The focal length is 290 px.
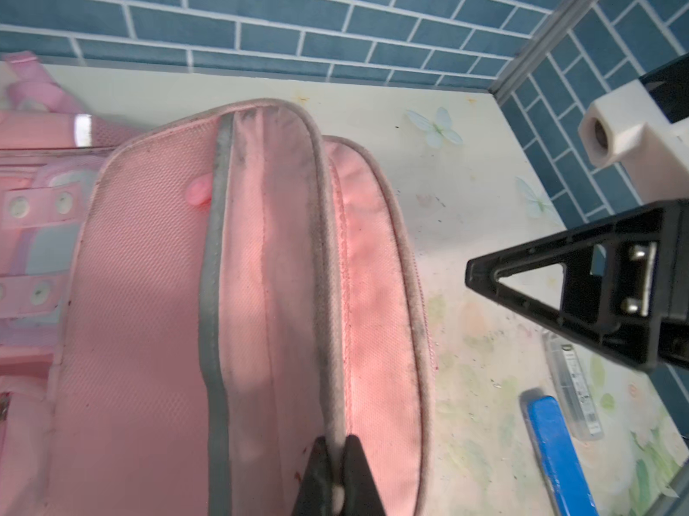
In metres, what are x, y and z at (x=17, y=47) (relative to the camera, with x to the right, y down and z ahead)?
(-0.373, -0.225, 0.337)

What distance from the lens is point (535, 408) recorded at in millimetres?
369

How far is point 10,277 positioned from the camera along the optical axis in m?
0.21

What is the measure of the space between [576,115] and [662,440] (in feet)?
1.82

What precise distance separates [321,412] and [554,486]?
423 millimetres

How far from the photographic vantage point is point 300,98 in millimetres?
452

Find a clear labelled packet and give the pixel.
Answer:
(572,392)

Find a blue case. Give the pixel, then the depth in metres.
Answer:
(553, 450), 0.353 metres

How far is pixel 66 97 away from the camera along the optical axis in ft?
1.02

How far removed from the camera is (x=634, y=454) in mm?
422

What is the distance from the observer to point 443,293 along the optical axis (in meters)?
0.41

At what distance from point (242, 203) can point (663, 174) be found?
0.726 feet

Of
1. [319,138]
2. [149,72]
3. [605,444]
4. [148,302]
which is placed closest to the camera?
[319,138]

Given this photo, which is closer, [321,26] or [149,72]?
[149,72]

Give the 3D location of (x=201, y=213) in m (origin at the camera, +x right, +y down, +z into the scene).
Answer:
(-0.081, -0.022, 0.163)

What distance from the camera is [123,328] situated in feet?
0.51

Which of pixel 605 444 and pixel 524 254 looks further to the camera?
pixel 605 444

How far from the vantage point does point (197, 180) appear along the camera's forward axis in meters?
0.17

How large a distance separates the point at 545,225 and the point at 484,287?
49.8 cm
